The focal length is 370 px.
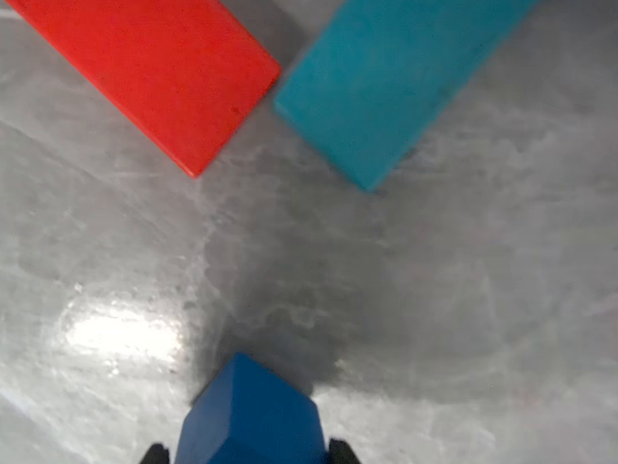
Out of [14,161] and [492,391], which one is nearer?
[14,161]

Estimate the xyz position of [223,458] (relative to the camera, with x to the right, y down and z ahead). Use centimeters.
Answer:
(-1.8, 4.5, 7.5)

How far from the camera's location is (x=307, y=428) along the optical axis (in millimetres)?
96

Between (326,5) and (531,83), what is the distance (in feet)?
0.172

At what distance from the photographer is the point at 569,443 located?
0.131 metres

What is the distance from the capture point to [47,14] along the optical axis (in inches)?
2.74

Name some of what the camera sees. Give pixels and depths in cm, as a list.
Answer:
- blue block (250, 416): 8.3 cm
- red block (126, 39): 7.4 cm
- teal block (422, 39): 8.7 cm

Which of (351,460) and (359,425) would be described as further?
(359,425)

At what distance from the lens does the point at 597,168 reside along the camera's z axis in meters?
0.113

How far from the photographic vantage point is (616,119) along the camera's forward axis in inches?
4.37

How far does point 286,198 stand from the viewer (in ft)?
0.331

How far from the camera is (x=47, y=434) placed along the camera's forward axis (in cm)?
10.3

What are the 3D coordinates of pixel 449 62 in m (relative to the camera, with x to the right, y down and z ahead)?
(0.028, -0.033, 0.088)

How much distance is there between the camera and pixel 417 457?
0.409 ft

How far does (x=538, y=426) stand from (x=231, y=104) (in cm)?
12.6

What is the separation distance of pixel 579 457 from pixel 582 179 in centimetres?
8.1

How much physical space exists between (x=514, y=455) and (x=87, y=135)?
0.154 m

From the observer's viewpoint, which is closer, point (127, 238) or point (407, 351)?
point (127, 238)
